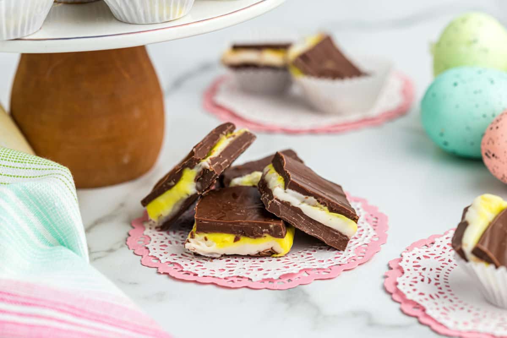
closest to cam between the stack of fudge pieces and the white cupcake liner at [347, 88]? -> stack of fudge pieces
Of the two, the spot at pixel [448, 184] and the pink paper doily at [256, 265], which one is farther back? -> spot at pixel [448, 184]
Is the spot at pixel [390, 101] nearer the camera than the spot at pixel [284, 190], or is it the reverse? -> spot at pixel [284, 190]
